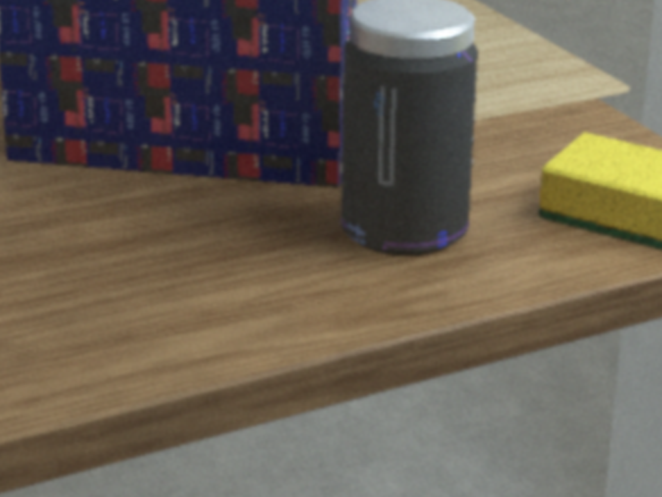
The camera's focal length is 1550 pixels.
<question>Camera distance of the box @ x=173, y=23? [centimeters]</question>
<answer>Approx. 90.9 cm</answer>
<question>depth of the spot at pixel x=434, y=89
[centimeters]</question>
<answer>Approx. 81.2 cm</answer>
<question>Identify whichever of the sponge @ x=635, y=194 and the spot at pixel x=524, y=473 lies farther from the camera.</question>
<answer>The spot at pixel x=524, y=473</answer>
